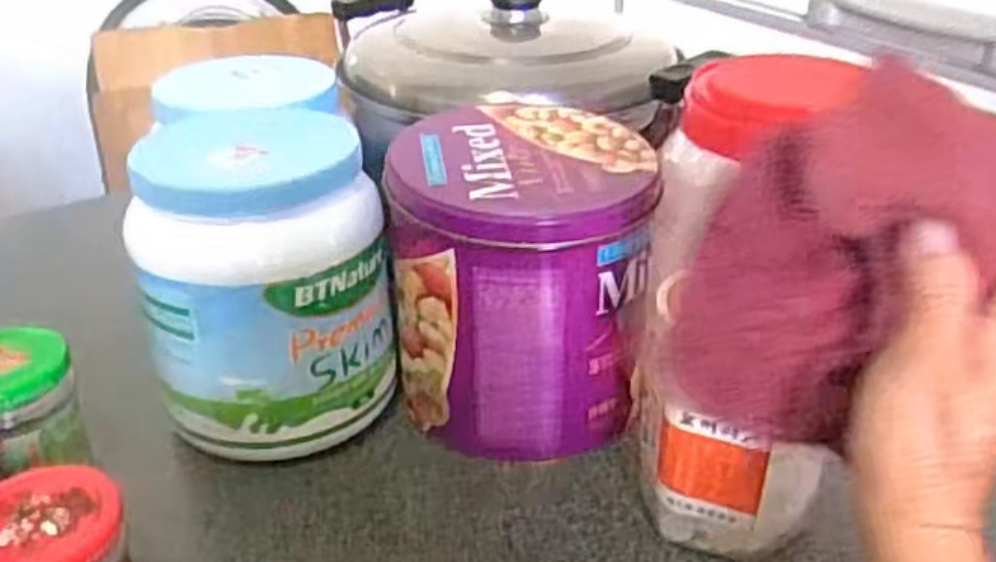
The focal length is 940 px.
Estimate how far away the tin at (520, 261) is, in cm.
55.5
